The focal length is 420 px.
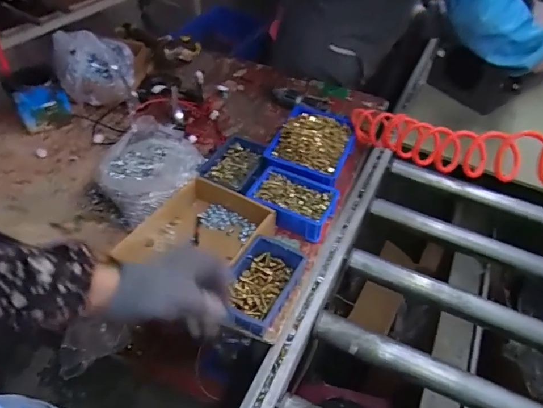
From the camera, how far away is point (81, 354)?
3.248ft

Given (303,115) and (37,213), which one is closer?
(37,213)

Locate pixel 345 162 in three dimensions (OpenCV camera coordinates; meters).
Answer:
(0.154, -0.085, 0.862)

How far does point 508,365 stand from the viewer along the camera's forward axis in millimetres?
1049

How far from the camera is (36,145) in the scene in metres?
0.896

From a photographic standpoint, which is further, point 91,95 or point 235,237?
point 91,95

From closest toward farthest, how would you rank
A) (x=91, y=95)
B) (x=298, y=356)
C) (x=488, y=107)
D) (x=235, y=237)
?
(x=298, y=356) → (x=235, y=237) → (x=91, y=95) → (x=488, y=107)

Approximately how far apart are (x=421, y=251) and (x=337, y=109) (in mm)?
495

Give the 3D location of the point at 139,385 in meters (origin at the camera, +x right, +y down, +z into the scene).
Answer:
(-0.340, 0.468, 1.105)

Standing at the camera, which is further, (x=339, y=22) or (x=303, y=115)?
(x=339, y=22)

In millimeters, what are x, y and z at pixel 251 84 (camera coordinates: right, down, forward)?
(-52, -312, 1101)

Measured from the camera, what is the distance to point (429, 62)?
3.825 ft

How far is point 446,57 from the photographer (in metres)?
1.110

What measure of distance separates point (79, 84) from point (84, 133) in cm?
11.1

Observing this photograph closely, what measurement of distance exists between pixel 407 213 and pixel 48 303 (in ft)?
2.214

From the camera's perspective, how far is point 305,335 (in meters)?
0.675

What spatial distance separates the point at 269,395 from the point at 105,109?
72.7cm

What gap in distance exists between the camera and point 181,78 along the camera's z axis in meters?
1.114

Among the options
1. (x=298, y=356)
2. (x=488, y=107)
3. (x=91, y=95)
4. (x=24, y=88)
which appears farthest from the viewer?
(x=488, y=107)

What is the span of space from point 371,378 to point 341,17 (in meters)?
0.972

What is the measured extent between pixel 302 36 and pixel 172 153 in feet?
1.903

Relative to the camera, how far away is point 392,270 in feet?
2.514

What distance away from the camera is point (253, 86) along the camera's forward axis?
1091 millimetres
